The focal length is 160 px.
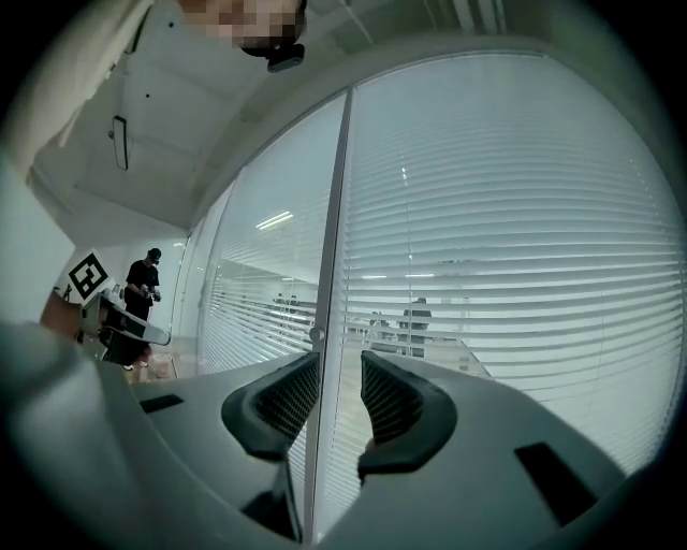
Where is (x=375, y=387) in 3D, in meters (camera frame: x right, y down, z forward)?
(0.021, 0.071, 0.086)

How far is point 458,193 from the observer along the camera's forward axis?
0.654ft

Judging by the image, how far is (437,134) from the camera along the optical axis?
233 millimetres

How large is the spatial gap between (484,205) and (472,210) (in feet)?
0.06

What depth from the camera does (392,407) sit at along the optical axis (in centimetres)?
7.0

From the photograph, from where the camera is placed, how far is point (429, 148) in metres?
0.24

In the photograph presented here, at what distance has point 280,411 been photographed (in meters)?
0.07

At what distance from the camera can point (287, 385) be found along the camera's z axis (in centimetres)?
7.2

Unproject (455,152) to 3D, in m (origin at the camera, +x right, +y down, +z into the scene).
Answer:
(0.202, -0.212, 0.210)

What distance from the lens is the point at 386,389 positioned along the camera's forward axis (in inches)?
3.00

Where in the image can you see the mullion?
[334, 216]

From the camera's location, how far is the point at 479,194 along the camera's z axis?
18.2 cm

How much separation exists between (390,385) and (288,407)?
0.06m
